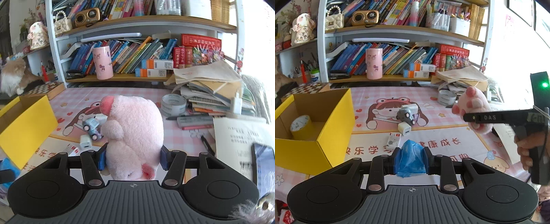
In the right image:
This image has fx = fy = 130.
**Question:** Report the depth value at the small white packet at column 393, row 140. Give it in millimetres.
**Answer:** 322 mm

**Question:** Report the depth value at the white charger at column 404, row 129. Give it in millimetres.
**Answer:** 351 mm

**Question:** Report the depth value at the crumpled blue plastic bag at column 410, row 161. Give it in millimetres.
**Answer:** 125 mm

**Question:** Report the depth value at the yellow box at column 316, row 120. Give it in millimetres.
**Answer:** 354 mm

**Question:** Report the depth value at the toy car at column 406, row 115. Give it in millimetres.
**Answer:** 356 mm

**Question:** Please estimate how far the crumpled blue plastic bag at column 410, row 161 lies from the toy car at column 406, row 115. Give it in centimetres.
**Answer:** 23.8 cm

